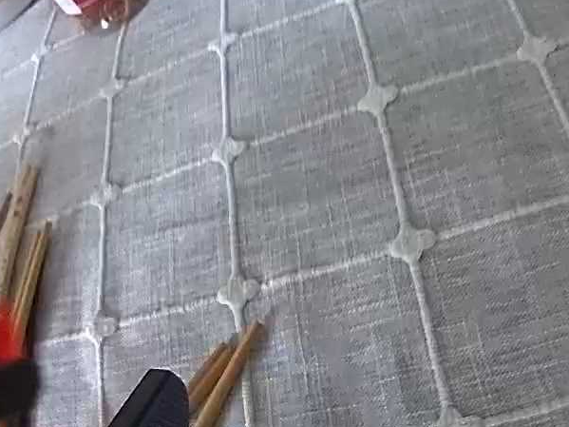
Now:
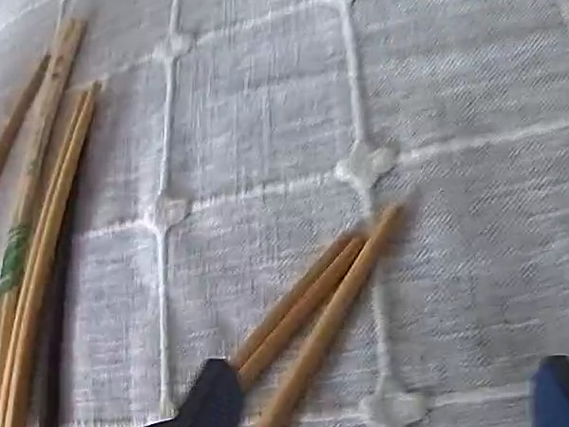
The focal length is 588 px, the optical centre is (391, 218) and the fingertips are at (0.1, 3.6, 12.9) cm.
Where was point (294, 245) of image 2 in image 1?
[190, 352]
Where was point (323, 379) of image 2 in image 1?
out of view
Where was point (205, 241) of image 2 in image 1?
[129, 349]
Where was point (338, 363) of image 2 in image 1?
out of view
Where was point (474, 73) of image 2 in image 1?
[317, 218]
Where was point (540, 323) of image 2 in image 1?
[357, 407]
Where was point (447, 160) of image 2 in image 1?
[295, 287]
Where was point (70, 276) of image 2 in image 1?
[33, 375]
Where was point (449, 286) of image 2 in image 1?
[294, 381]
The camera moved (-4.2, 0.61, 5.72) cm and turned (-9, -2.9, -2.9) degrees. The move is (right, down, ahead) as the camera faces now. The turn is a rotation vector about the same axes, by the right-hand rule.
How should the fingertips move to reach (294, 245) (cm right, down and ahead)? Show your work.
Same point in image 1: (190, 352)
Lens distortion: too large to triangulate
Depth ≈ 17.1 cm
Right of the camera = (x - centre x) · depth / focal length = (294 - 391) · 17.1 / 588 = -2.8 cm
Down from the camera = (y - centre y) · depth / focal length = (245 - 218) · 17.1 / 588 = 0.8 cm
Offset = (right, down, depth) - fingertips = (-2.8, 0.8, 17.1) - (0.1, 3.6, 12.9) = (-2.9, -2.8, 4.2) cm
Between the fingers? no
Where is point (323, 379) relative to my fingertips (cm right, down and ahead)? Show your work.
Same point in image 1: out of view, so can't triangulate
Depth ≈ 15.6 cm
Right of the camera ≈ -1.9 cm
Down from the camera ≈ 4.4 cm
Offset = (right, down, depth) - fingertips = (-1.9, 4.4, 15.6) - (0.1, 3.6, 12.9) = (-2.0, 0.8, 2.7) cm
Between the fingers? no
